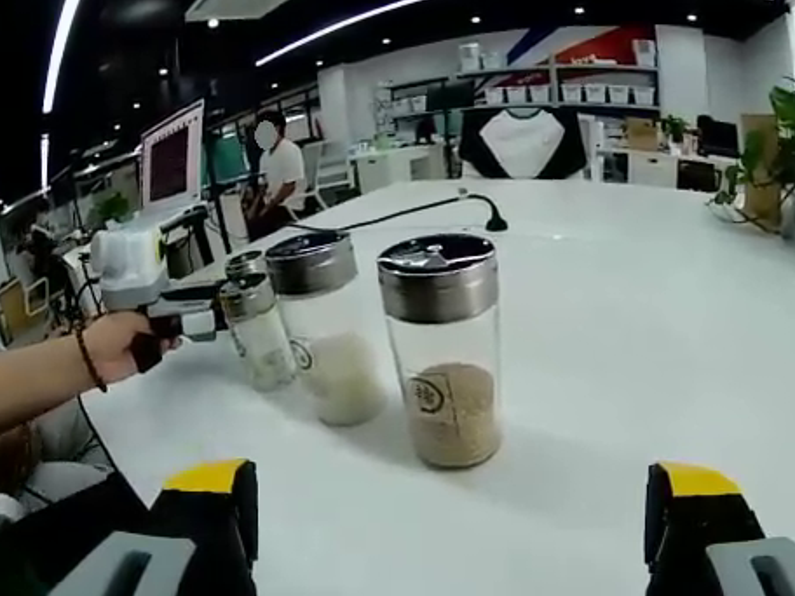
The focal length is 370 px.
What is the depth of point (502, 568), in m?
0.136
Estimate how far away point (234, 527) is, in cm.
6.2
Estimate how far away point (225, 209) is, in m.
1.907
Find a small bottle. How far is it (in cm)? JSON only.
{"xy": [438, 281], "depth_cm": 14.7}
